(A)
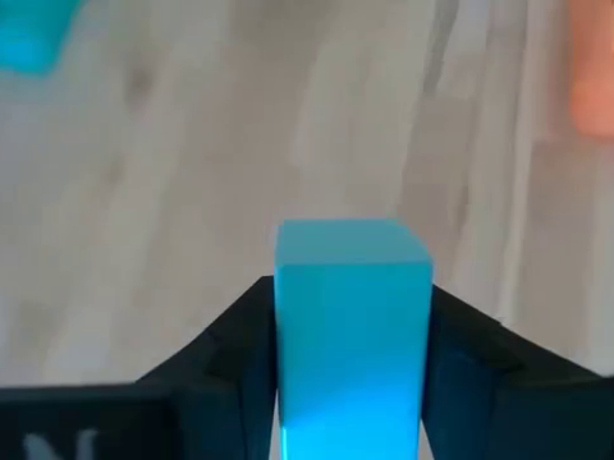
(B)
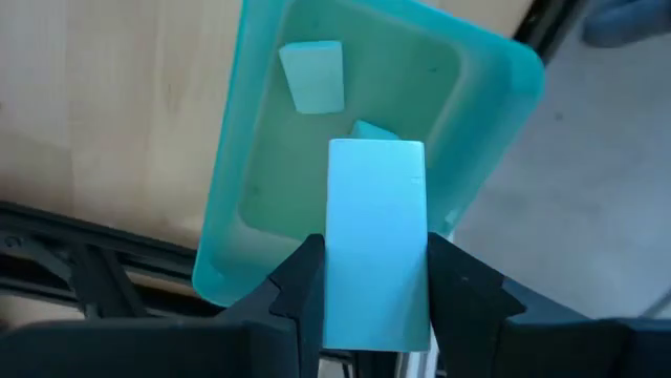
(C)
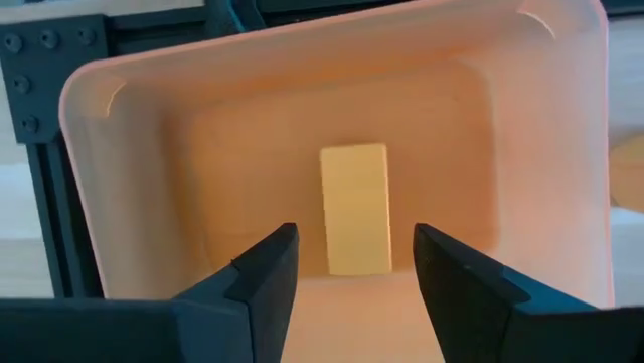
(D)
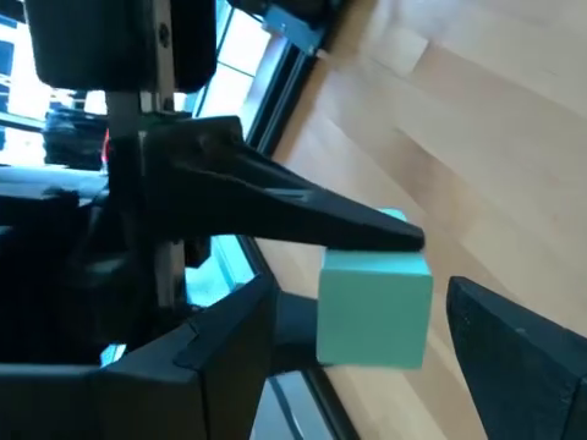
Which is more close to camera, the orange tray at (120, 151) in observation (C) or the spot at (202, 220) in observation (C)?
orange tray at (120, 151) in observation (C)
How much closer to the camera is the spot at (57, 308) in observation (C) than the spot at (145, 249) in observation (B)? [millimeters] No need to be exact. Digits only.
196
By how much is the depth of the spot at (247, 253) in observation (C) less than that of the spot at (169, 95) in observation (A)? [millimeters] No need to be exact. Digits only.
291
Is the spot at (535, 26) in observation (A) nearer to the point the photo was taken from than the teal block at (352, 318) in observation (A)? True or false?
false
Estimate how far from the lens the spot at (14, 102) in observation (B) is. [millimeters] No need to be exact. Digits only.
184
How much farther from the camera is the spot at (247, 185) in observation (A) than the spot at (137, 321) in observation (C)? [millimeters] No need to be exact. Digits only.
306
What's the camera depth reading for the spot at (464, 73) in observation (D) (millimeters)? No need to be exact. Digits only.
381
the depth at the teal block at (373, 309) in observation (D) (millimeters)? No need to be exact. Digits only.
102
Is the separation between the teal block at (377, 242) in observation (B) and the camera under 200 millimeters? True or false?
true
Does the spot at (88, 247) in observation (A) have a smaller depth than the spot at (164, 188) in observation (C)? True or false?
false
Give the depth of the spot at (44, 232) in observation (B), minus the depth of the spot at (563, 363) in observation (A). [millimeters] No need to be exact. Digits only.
152
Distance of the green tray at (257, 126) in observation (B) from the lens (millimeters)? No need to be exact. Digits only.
202
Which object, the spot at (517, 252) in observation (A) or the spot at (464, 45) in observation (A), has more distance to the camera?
spot at (464, 45) in observation (A)
